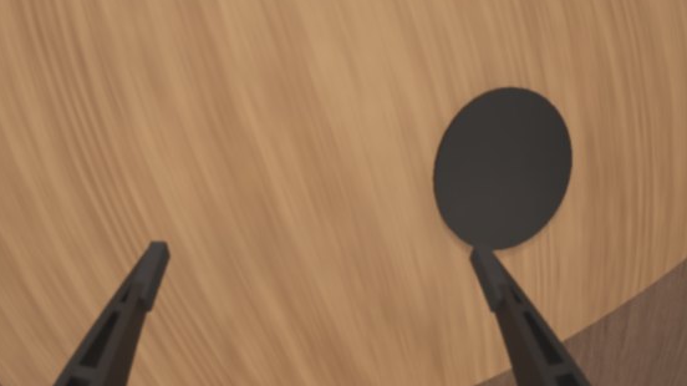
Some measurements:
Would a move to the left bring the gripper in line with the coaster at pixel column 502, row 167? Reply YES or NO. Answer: NO
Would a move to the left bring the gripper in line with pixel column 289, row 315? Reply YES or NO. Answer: YES
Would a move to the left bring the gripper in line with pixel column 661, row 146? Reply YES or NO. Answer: NO
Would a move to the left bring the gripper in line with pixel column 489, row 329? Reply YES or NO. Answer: NO
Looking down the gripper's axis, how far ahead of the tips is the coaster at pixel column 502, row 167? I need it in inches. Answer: Something like 3.1 inches.
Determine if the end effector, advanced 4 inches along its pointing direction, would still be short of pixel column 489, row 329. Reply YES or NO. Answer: NO
